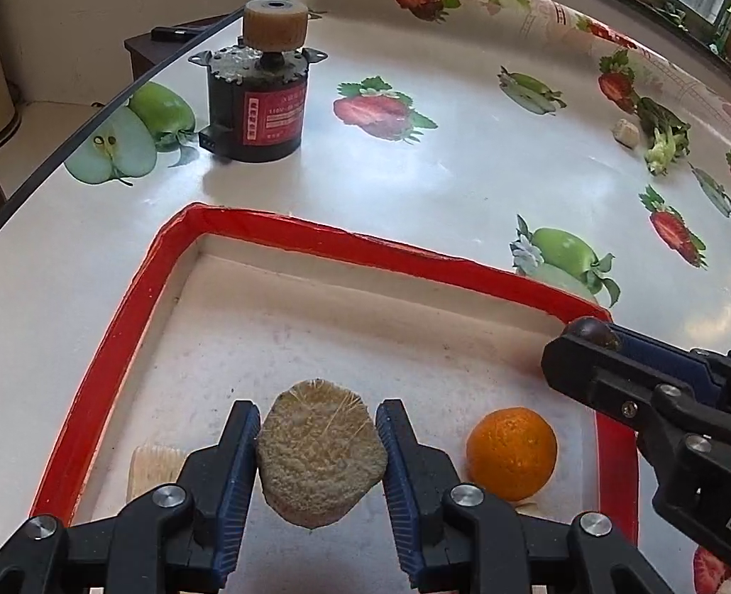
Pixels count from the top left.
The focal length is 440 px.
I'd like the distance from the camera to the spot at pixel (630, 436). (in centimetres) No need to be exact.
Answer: About 15 cm.
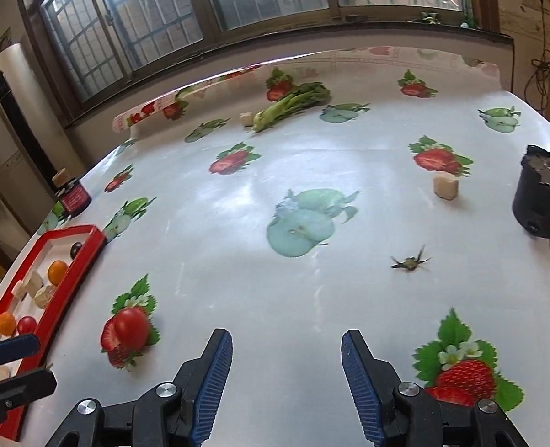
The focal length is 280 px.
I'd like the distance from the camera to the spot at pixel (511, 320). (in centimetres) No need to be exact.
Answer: About 13 cm.
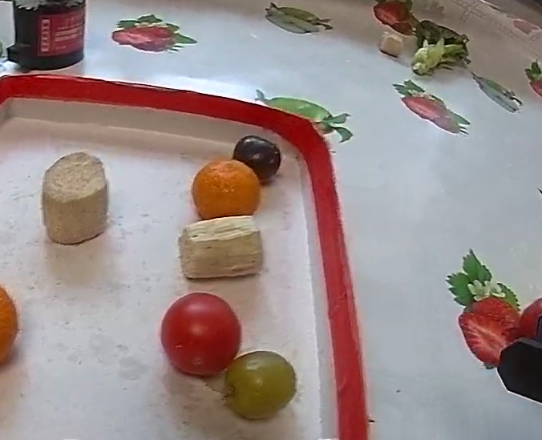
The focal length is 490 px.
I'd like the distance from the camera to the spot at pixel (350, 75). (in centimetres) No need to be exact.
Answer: About 46 cm.
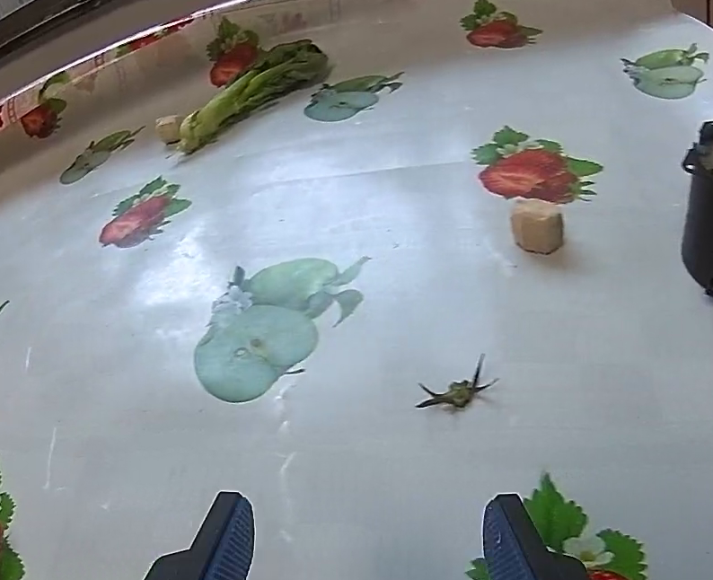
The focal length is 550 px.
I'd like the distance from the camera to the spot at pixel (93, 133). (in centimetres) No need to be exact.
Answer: About 56 cm.
